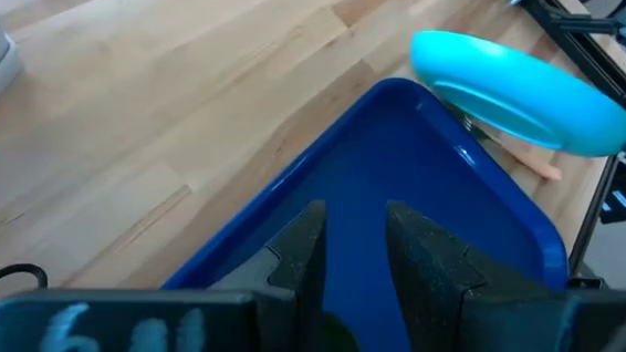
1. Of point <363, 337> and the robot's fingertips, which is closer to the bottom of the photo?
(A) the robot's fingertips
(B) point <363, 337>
B
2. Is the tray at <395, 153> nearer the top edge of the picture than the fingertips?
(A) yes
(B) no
A
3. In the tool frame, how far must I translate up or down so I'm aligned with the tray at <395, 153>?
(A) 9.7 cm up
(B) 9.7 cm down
B
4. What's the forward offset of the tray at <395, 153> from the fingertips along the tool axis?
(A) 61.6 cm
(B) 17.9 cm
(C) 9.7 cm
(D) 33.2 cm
D
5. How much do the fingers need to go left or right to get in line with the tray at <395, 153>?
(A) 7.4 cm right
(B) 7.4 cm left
A
